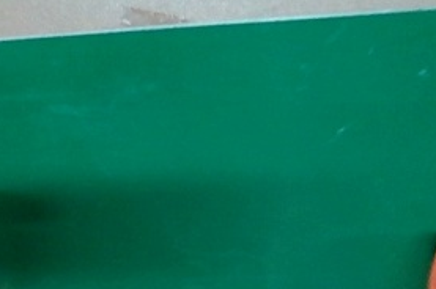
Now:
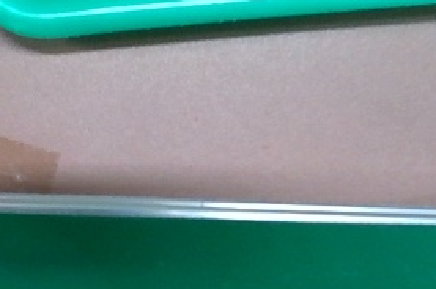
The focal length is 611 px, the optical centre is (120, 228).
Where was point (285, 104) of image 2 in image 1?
out of view
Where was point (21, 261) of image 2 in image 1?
[208, 74]
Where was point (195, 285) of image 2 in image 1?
[373, 82]
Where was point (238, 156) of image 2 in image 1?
[364, 4]
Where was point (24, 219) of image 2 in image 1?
[210, 32]
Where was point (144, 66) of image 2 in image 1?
out of view
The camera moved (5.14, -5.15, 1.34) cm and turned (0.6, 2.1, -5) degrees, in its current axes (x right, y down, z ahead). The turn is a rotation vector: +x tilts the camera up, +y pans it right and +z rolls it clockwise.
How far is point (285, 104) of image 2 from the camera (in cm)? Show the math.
In image 1: out of view, so can't triangulate
Estimated depth ≈ 23.0 cm
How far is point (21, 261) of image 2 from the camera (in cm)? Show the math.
In image 1: (208, 74)
Lens distortion: small
Without the rotation = (208, 74) rotated by (-0.6, -2.1, 5) degrees = (198, 89)
Shift in x = 198 − 21 = 177 px
Pixels from centre = 198 − 120 = 78 px
Depth = (focal length × move right − pixels from centre × move ahead) ÷ shift = (611 × 5.14 − 78 × 1.34) ÷ 177 = (3140.54 − 104.52) ÷ 177 = 3036.02 ÷ 177 = 17.2 cm
